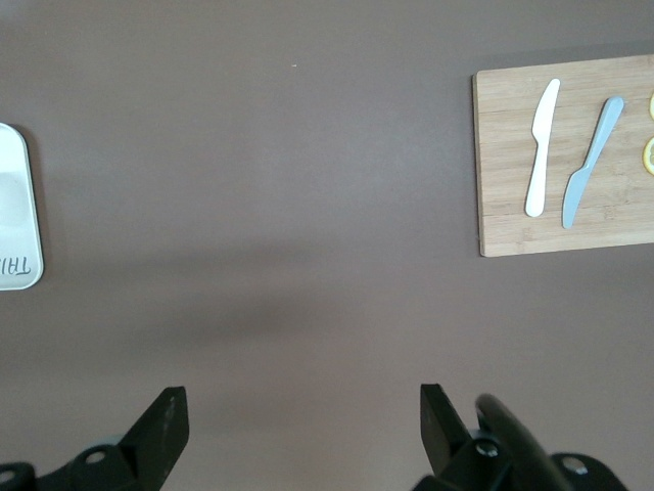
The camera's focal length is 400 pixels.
[request] What is the distance between the camera and the spot at (x=384, y=73)?
[reply] Maybe 50.5 cm.
[request] In this picture, how far from the camera is the spot at (x=61, y=345)?
[reply] That's 55.2 cm.
[request] Which one is closer to the lens, the spot at (x=440, y=406) or the spot at (x=259, y=24), in this image?
[reply] That would be the spot at (x=440, y=406).
[request] Tell me the distance from the viewpoint to the spot at (x=316, y=373).
[reply] The camera is 55.5 cm from the spot at (x=316, y=373).
